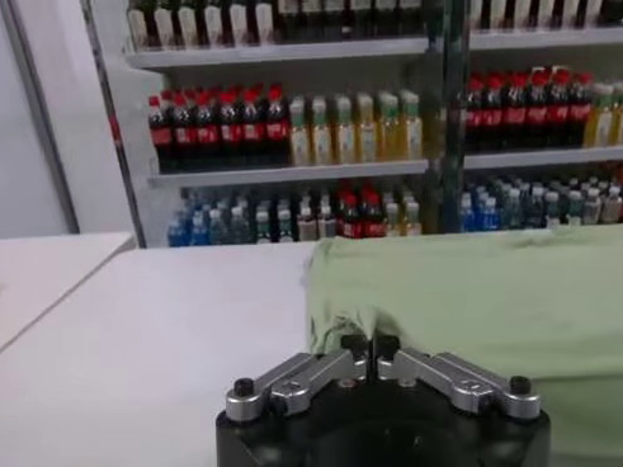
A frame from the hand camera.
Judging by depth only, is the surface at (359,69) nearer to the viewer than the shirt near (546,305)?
No
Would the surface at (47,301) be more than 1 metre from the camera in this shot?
No
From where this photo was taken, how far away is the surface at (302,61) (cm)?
Approximately 149.8 centimetres.
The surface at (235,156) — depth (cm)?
Depth: 136.0 centimetres.
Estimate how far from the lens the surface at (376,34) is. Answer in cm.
It's about 125.7 centimetres away.
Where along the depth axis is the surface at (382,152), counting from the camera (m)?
It's about 1.342 metres away.
